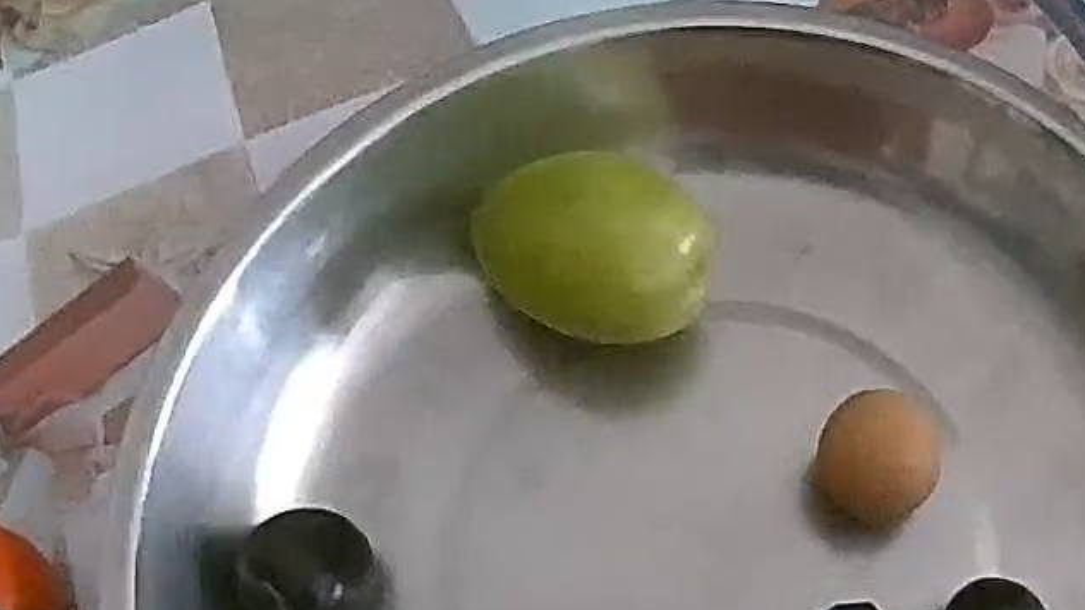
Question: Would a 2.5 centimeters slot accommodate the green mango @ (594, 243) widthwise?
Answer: no

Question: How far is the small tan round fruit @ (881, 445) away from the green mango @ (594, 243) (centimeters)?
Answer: 6.9

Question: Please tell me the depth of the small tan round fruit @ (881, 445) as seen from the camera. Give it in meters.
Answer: 0.184

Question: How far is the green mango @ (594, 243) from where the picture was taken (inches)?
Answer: 8.1

